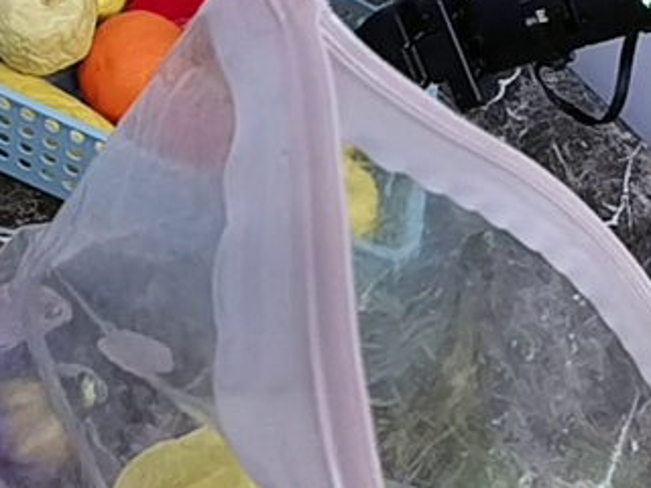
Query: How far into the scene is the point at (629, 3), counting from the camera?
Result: 0.303 m
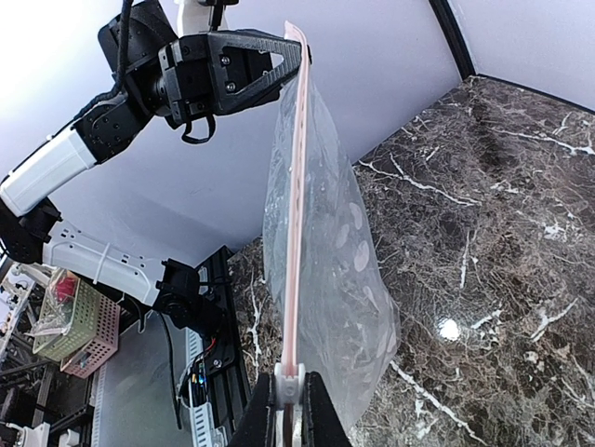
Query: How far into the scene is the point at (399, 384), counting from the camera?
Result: 0.312 m
